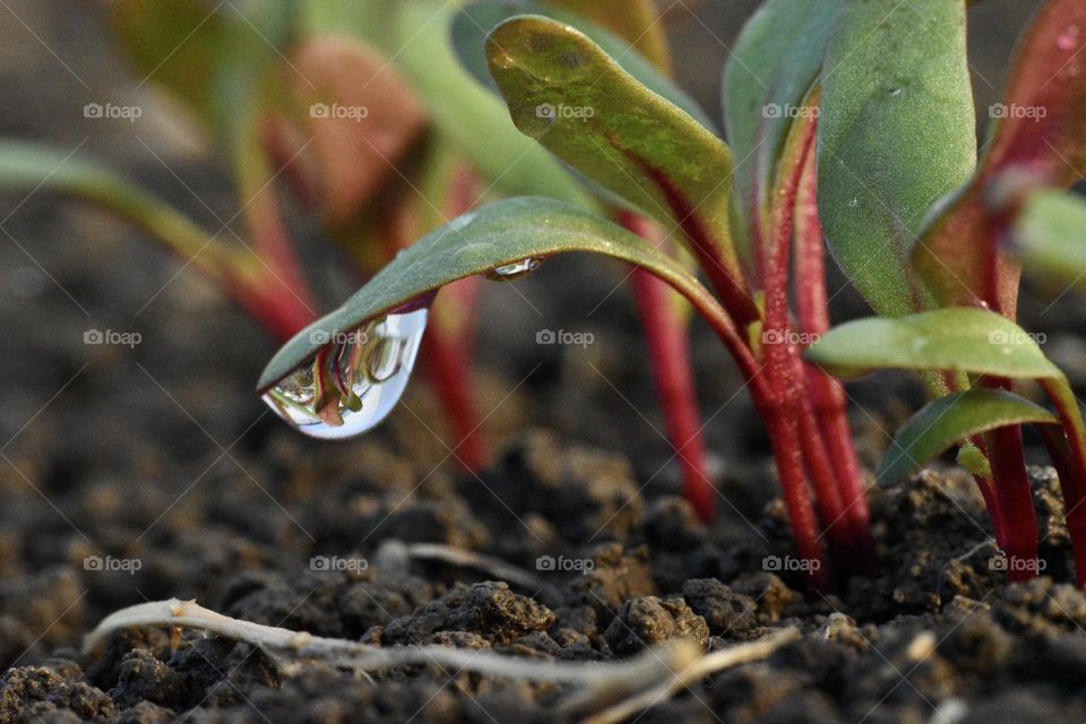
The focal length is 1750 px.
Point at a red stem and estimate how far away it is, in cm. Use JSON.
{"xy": [792, 364], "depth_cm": 7.3}
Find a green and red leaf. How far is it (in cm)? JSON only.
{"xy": [955, 428], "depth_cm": 6.1}
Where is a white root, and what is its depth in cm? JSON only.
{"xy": [460, 559], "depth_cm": 8.3}
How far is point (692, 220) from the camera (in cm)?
7.3
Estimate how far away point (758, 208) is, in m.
0.073
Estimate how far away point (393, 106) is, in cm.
10.9
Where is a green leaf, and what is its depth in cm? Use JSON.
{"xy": [485, 255], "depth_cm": 6.6}
